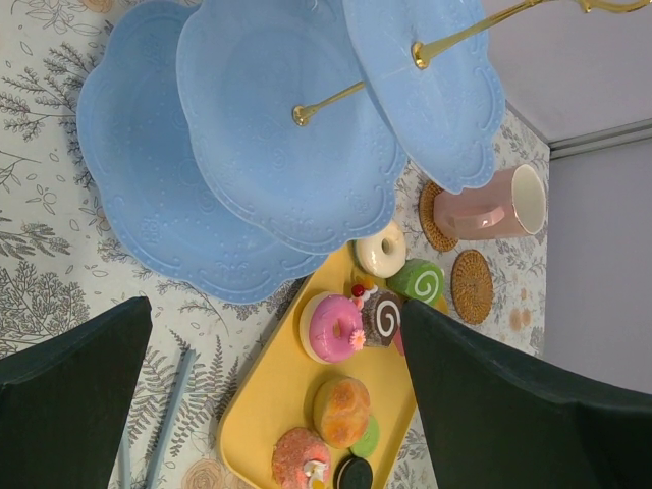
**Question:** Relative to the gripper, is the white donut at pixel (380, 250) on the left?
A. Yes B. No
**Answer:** B. No

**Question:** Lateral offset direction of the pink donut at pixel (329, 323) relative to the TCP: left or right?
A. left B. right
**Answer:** B. right

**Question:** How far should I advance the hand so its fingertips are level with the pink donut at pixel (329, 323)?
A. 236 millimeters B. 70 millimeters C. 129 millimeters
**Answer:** C. 129 millimeters

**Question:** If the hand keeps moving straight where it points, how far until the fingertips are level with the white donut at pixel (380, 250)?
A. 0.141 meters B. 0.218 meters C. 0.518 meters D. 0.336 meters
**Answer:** B. 0.218 meters

